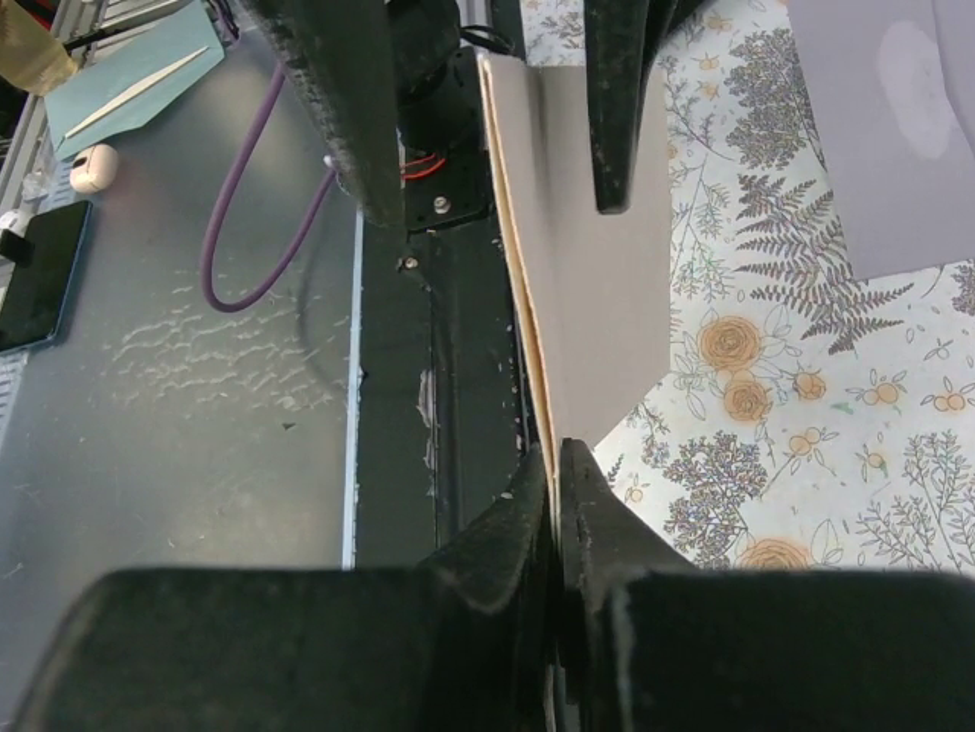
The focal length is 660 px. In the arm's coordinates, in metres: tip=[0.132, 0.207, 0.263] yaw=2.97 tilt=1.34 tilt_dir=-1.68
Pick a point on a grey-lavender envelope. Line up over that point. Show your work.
Grey-lavender envelope: pixel (934, 124)
Where the gripper would land: (681, 600)
Error right in the picture ≈ 0.192 m
Error up in the picture ≈ 0.283 m
Picture right, in the arm's axes = (cos(yaw), sin(yaw)) = (cos(2.97), sin(2.97)) = (-0.985, 0.171)
Picture up, in the arm's axes = (-sin(yaw), cos(yaw)) = (-0.171, -0.985)
Move = error right × picture right + error up × picture up = 0.192 × (-0.985, 0.171) + 0.283 × (-0.171, -0.985) = (-0.238, -0.246) m
Goal = tip + move = (0.132, 0.207) + (-0.238, -0.246) = (-0.106, -0.039) m
Distance to move = √((-0.238)² + (-0.246)²) = 0.342 m
Lined up already (within 0.02 m)? 0.342 ≥ 0.02, so no
